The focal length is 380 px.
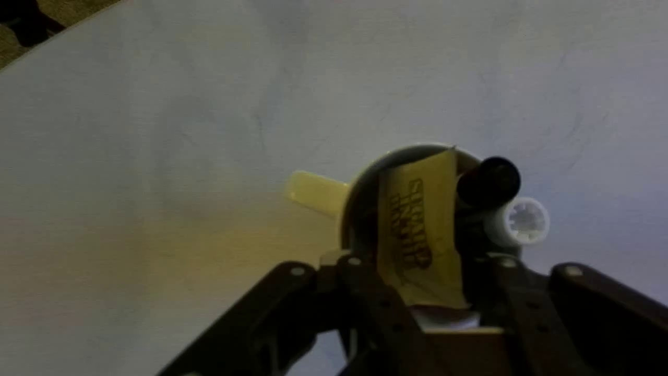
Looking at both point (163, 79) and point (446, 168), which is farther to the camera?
point (163, 79)

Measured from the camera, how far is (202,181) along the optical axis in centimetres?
27.4

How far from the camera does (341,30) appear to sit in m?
0.272

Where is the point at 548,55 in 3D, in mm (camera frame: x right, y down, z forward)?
(150, -96, 271)

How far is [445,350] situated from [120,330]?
26.8 cm

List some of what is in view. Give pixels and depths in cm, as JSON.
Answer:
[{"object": "yellowish packet", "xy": [418, 229], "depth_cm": 14.8}]

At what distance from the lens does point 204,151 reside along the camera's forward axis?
274 mm

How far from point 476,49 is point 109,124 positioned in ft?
0.874

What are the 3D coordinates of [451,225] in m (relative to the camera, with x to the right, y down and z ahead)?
(0.041, 0.013, 0.137)

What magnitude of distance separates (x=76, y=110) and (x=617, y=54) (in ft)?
1.268

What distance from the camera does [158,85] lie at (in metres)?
0.274

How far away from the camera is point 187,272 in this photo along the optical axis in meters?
0.275

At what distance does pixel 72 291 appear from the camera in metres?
0.276

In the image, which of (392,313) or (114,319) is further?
(114,319)

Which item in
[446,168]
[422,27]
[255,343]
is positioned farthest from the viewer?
[422,27]

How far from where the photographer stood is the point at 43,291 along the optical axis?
0.906 ft

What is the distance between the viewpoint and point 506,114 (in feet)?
0.895

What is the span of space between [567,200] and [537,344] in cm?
23.0
